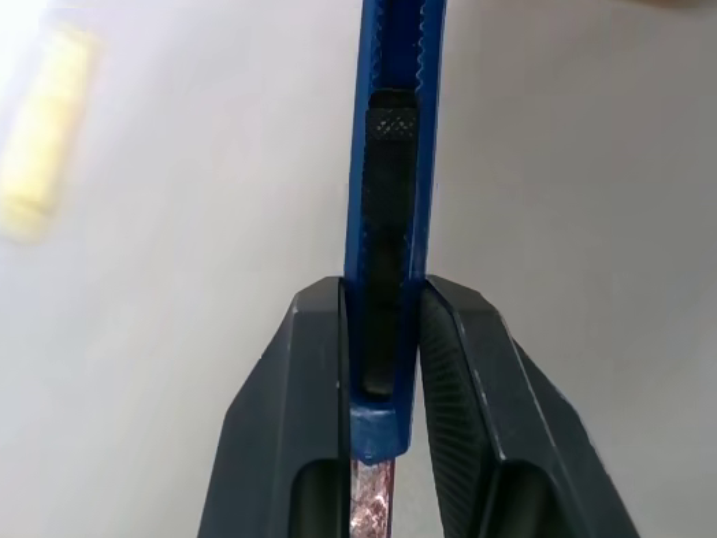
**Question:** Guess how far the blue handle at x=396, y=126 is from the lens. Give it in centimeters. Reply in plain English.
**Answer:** In this image, the depth of the blue handle at x=396, y=126 is roughly 9 cm.

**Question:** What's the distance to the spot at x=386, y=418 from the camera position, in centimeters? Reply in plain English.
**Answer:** Along the camera's viewing axis, the spot at x=386, y=418 is 10 cm out.

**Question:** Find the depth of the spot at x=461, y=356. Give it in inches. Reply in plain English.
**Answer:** The spot at x=461, y=356 appears at a camera distance of 3 in.

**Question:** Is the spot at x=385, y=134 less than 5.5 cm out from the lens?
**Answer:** no

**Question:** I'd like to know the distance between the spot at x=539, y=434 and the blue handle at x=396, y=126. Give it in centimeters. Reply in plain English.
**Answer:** The spot at x=539, y=434 and the blue handle at x=396, y=126 are 5 cm apart.

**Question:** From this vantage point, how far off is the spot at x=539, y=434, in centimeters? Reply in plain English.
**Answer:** The spot at x=539, y=434 lies at roughly 6 cm from the camera.

